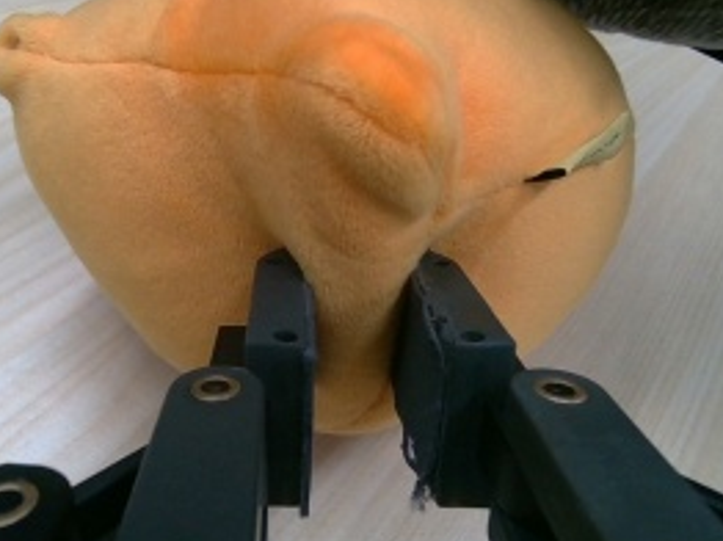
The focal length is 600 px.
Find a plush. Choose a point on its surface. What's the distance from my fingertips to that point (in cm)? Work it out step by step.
Where the fingertips would meet: pixel (352, 307), depth ~ 11.4 cm
Plush: pixel (335, 97), depth ~ 7.8 cm
Forward = object depth - fingertip depth = 7.8 - 11.4 = -3.6 cm
Right of the fingertips ~ -0.5 cm
Down from the fingertips ~ -3.0 cm
Total distance = sqrt(forward**2 + right**2 + down**2) = sqrt((-3.6)**2 + (-0.5)**2 + (-3.0)**2) = 4.7 cm
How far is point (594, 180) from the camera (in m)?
0.103
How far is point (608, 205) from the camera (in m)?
0.110
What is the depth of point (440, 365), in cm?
7.6
